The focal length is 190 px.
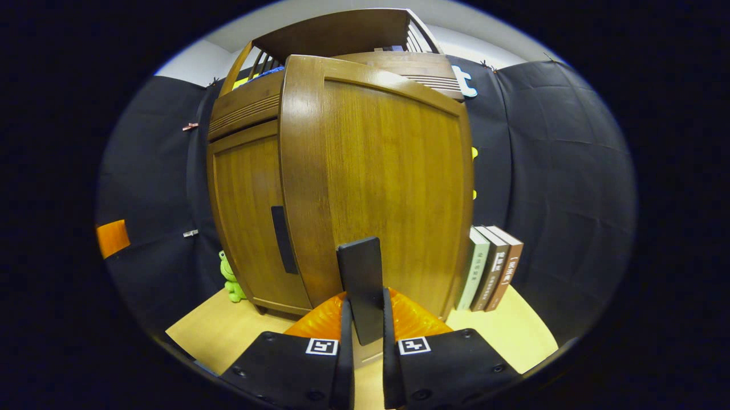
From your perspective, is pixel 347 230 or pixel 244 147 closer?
pixel 347 230

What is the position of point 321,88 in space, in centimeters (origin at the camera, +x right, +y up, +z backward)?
(-3.2, 9.8, -10.0)

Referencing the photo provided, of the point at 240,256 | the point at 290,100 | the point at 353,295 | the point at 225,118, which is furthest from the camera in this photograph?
the point at 240,256

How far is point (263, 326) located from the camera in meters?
0.41

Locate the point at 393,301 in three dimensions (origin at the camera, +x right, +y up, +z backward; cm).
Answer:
(1.9, -7.3, -11.2)

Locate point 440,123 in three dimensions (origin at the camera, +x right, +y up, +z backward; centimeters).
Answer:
(9.3, 12.2, -19.1)

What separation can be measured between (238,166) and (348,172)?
0.29m

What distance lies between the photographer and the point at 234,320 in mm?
405

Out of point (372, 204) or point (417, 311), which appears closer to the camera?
point (417, 311)

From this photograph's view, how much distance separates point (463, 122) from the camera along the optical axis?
0.731ft

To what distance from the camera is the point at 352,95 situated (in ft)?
0.40

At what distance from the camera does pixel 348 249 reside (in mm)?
115

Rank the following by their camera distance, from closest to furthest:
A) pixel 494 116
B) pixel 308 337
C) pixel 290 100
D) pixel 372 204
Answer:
pixel 308 337 → pixel 290 100 → pixel 372 204 → pixel 494 116

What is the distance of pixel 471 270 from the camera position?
0.41 metres

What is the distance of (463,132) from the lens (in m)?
0.22

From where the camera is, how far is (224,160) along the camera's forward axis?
28.8cm

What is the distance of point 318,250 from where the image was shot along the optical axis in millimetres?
118

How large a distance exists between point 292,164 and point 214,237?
0.95 m

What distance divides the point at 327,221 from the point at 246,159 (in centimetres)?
28.6

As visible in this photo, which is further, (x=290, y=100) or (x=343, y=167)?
(x=343, y=167)

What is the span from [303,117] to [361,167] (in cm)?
6.3

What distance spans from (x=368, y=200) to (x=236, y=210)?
322 millimetres

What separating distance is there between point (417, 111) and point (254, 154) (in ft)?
0.95
